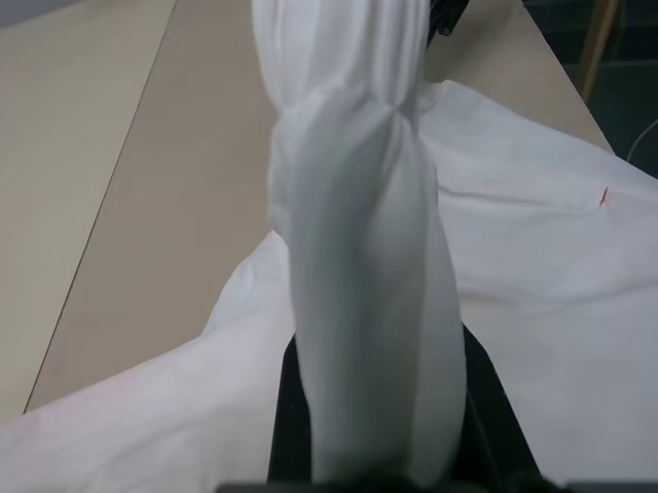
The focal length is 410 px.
The camera sees the point at (518, 78) at a depth of 29 centimetres.
The camera sees the point at (186, 230) at a depth of 29 centimetres.
The camera sees the point at (152, 121) at a depth of 38 centimetres.
The camera sees the point at (535, 308) at a depth of 19 centimetres.
The camera sees the point at (555, 260) at a depth of 20 centimetres.
The camera sees the point at (584, 146) at a depth of 22 centimetres.
As the crow flies, the point at (535, 308) to the point at (584, 146) is 10 centimetres.
